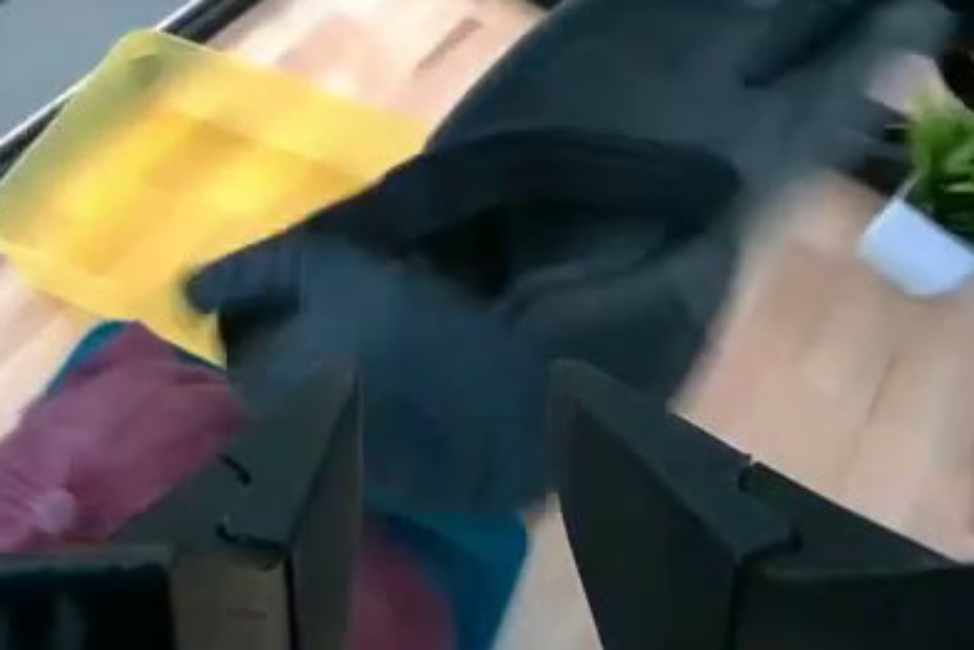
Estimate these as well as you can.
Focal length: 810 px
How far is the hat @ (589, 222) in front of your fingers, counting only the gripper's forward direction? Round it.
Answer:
0.13 metres.
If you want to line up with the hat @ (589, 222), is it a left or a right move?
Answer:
Right.
